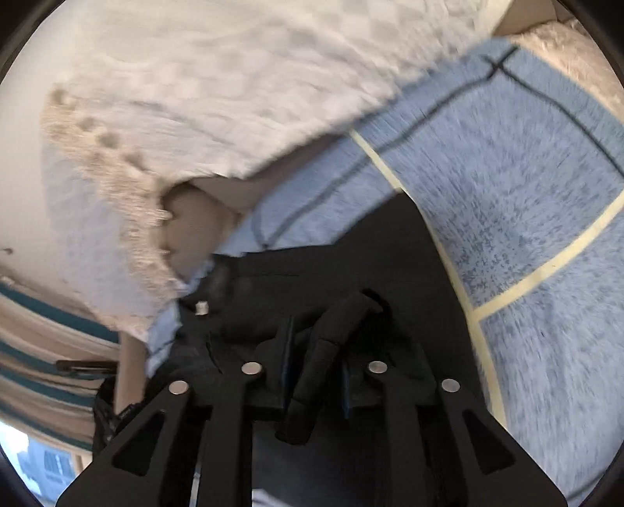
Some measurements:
Which is closer to the camera if you compare the spot at pixel (x=132, y=306) and the spot at pixel (x=453, y=211)? spot at pixel (x=453, y=211)
Now find how far the spot at pixel (x=246, y=184) is from the spot at pixel (x=453, y=211). In inches, please. Leave out the unit. 9.9
Say whether the spot at pixel (x=188, y=97) is located less than 15 inches from the camera that shot this. Yes.
What's the z-distance of the spot at pixel (x=246, y=184) from the camera in inches? Leave out the unit. 11.7
How much distance separates the camera from the spot at pixel (x=182, y=244) in inches? Leave out the unit. 14.9
Give me the depth of the spot at pixel (x=504, y=319). In inches, please. Leave out the unit. 3.8
Depth to the spot at pixel (x=290, y=219), please. In inches, please. Leave out the unit. 10.0
